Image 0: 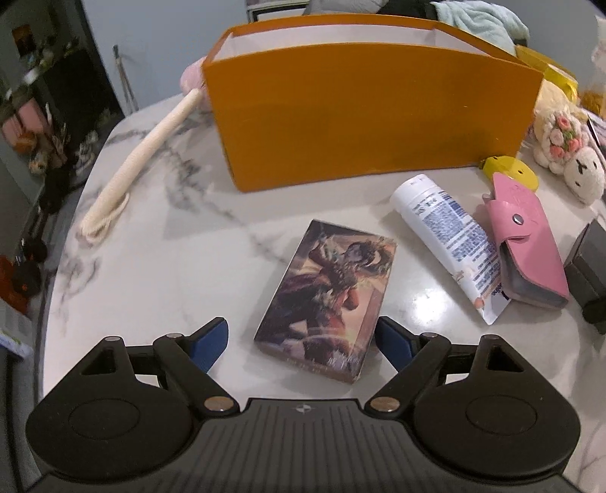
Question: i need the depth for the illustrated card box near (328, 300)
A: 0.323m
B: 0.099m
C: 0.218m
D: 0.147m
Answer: D

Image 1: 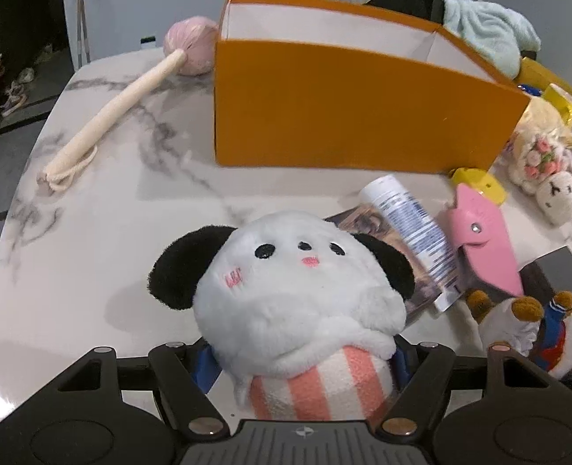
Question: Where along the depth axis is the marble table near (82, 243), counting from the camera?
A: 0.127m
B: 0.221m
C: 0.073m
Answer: B

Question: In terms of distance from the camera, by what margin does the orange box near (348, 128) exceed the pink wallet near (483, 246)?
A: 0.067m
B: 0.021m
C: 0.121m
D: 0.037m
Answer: D

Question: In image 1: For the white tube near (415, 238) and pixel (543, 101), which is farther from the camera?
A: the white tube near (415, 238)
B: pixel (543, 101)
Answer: B

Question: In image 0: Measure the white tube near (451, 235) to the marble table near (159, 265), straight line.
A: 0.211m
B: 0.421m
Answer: A

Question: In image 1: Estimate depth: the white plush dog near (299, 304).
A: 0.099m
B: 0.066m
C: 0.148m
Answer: A

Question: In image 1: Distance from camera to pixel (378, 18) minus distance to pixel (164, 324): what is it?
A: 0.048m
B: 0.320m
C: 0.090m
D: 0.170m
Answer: D

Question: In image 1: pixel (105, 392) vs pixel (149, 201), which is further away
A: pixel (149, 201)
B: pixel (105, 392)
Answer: A

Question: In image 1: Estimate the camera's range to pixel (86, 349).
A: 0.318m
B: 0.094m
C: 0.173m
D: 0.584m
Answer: C

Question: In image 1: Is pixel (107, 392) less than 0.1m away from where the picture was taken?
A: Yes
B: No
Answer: A

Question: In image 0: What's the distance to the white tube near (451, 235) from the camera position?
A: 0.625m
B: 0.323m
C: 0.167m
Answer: C

